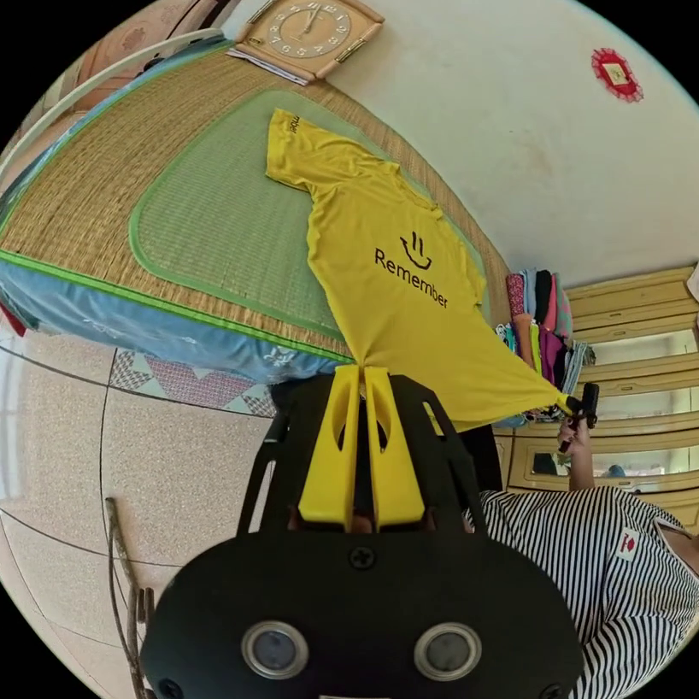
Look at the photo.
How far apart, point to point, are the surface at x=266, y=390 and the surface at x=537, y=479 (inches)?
79.8in
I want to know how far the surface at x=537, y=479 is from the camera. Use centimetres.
132.8cm
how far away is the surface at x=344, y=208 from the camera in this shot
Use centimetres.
61.0cm
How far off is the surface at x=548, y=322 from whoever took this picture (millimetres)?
1288mm
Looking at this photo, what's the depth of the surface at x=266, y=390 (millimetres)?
1067mm
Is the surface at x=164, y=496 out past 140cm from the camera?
no
